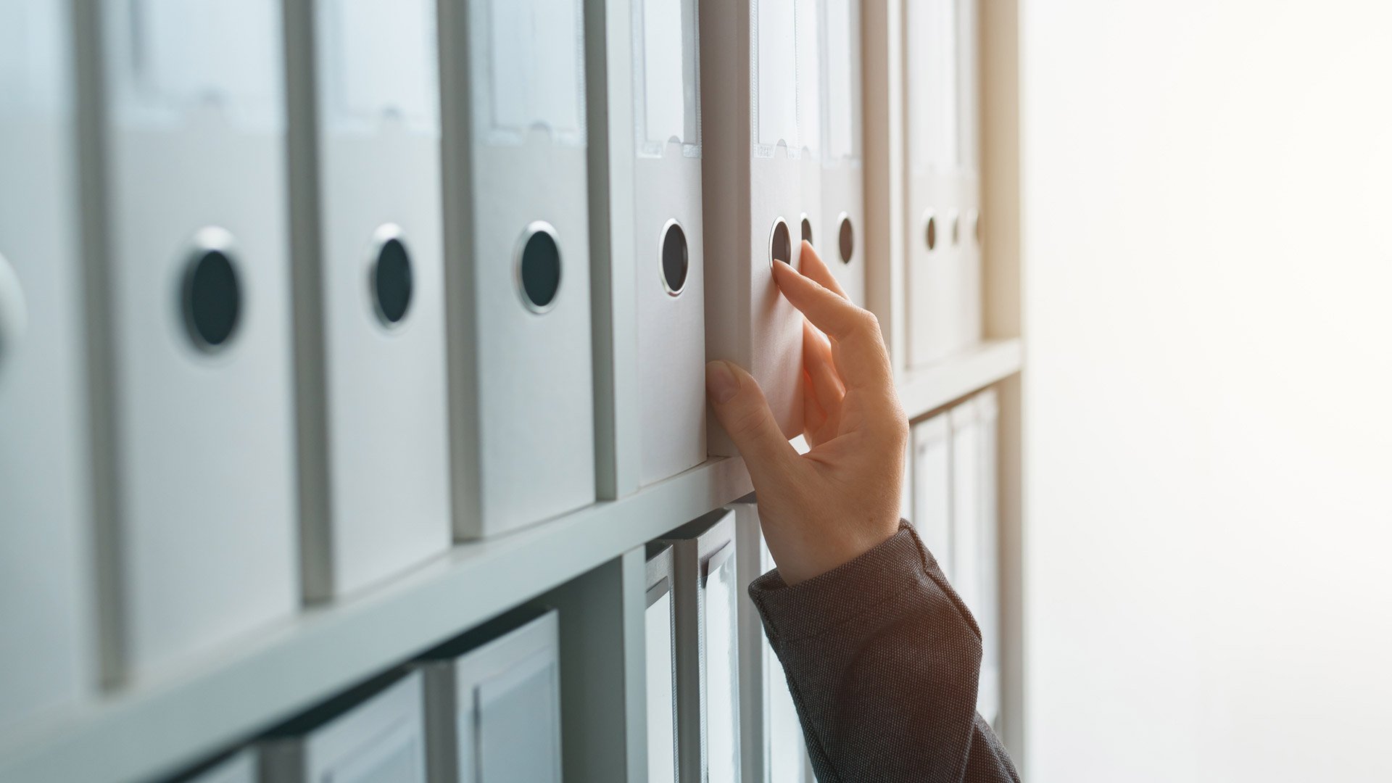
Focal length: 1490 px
Depth check: is the jacket cuff in front of the spot at (146, 554) from the camera's point of view? Yes or no?

No.

The spot at (664, 412) is how far from the camera (cm)?

About 76.5 centimeters from the camera.

Give me the range from the camera to the spot at (63, 176). Measure in cm.

It's roughly 49.0 centimeters from the lens.

How far from the jacket cuff near (841, 588) is the spot at (664, 412) (cm)?

It comes to 16.2 centimeters.

camera to the spot at (547, 505) distance pls
Measure in cm.

Somewhere near 67.9 centimeters.

